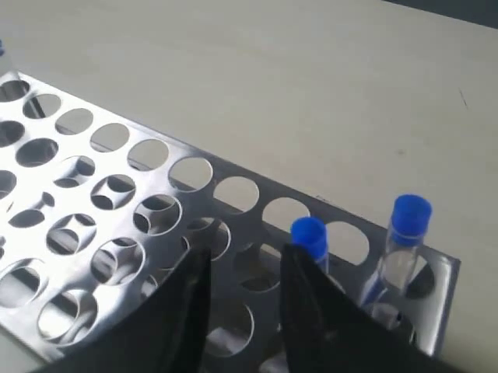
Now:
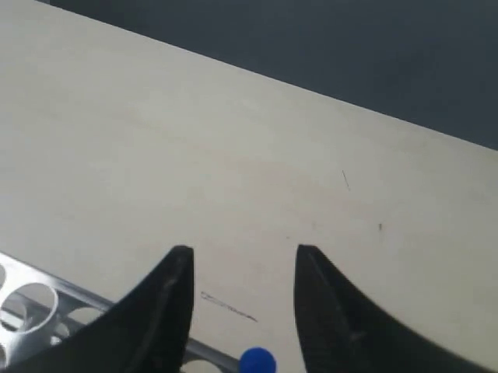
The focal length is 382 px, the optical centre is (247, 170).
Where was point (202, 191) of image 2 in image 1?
[309, 110]
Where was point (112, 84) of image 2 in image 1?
[217, 14]
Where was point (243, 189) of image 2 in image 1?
[351, 108]
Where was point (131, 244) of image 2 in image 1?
[247, 154]
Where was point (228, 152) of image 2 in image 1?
[333, 74]
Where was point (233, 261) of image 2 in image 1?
[343, 172]
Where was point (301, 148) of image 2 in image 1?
[412, 69]
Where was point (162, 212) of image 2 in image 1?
[272, 128]
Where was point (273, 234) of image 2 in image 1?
[383, 149]
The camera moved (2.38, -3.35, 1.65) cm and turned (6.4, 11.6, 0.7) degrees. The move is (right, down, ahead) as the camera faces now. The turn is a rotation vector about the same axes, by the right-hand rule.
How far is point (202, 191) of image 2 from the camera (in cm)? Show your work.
In image 1: (309, 110)
Lens distortion: small
Without the rotation = (309, 110) rotated by (-6.4, -11.6, -0.7) degrees = (230, 153)
Shift in y = 153 - 191 = -38 px
Pixels from centre = 153 - 170 = -17 px
Depth = (focal length · move down - pixels from centre · move ahead) / shift = (382 · (-3.35) - (-17) · 1.65) / (-38) = (-1279.7 - (-28.05)) / (-38) = -1251.65 / (-38) = 32.9 cm
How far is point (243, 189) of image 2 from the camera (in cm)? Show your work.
In image 1: (351, 108)
Lens distortion: small
Without the rotation = (351, 108) rotated by (-6.4, -11.6, -0.7) degrees = (270, 152)
Shift in y = 152 - 189 = -37 px
Pixels from centre = 152 - 170 = -18 px
Depth = (focal length · move down - pixels from centre · move ahead) / shift = (382 · (-3.35) - (-18) · 1.65) / (-37) = (-1279.7 - (-29.7)) / (-37) = -1250 / (-37) = 33.8 cm
